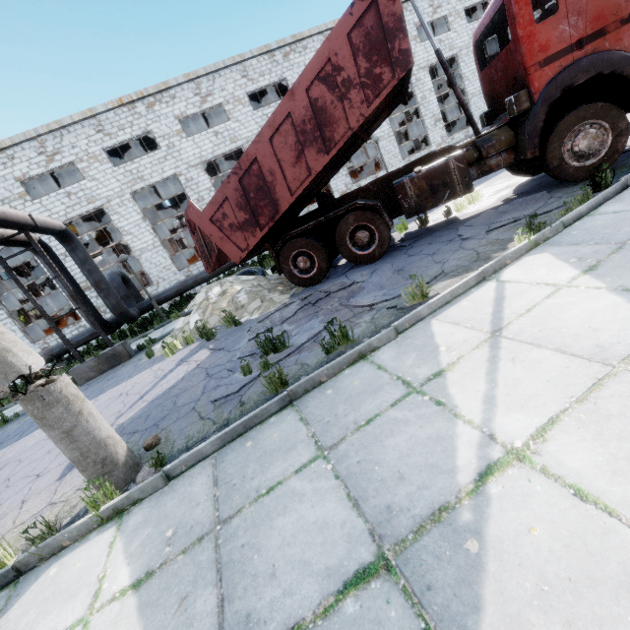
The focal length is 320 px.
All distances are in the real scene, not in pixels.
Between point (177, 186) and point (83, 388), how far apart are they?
31498mm

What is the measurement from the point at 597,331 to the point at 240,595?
126 inches

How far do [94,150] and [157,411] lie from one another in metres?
19.0

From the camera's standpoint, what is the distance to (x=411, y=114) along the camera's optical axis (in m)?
37.0

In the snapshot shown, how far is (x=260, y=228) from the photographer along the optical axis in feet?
24.8

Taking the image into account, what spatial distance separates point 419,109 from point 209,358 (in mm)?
25584

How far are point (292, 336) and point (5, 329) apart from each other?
142 inches

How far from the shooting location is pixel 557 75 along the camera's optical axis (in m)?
5.31

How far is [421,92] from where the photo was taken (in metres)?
23.2

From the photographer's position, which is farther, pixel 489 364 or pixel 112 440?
pixel 112 440

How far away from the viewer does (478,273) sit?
4164 mm

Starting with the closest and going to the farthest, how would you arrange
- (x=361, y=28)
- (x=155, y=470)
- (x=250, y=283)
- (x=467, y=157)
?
(x=155, y=470) < (x=361, y=28) < (x=467, y=157) < (x=250, y=283)

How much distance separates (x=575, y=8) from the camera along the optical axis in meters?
4.96

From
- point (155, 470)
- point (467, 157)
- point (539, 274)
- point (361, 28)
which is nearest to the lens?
point (155, 470)

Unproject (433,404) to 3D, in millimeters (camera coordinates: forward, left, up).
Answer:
(2619, -986, -741)

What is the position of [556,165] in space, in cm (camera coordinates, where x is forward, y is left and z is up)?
(592, -454, 280)

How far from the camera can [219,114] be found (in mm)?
23609

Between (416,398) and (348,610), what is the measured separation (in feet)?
5.17

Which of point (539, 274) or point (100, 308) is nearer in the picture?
point (539, 274)

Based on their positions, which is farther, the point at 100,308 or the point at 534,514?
the point at 100,308

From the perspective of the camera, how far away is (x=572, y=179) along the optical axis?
5.95 metres

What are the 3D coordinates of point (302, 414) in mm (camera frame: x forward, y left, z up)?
(3311, 129, -1050)

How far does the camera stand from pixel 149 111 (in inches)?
711
